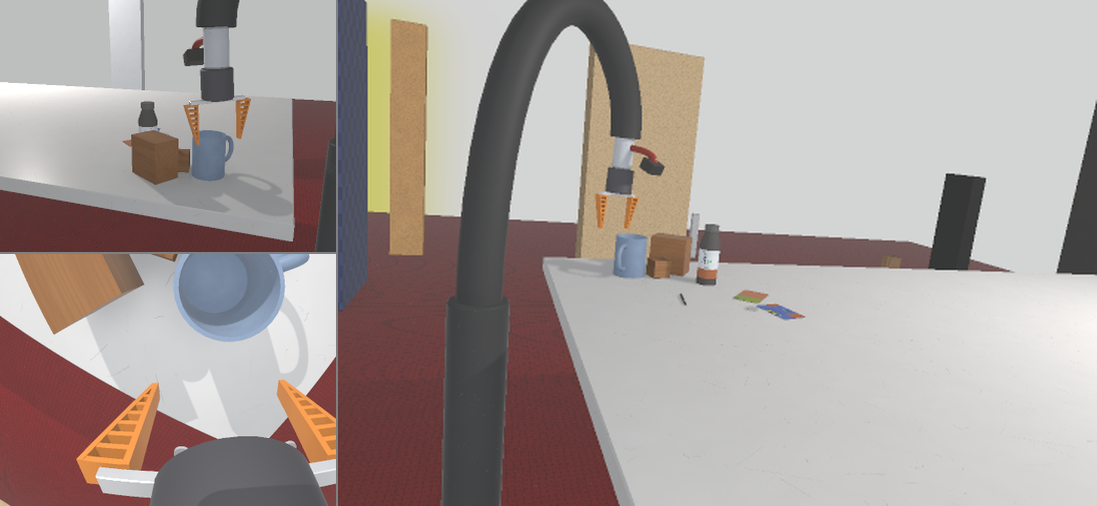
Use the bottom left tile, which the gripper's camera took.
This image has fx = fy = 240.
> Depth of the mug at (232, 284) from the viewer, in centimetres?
19.5 centimetres
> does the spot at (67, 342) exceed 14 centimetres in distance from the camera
Yes
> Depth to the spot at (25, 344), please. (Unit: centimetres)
89.9 centimetres
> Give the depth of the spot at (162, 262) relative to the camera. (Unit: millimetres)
195 millimetres
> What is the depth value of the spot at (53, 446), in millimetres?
1144 millimetres
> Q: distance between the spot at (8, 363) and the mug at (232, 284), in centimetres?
109.9 centimetres
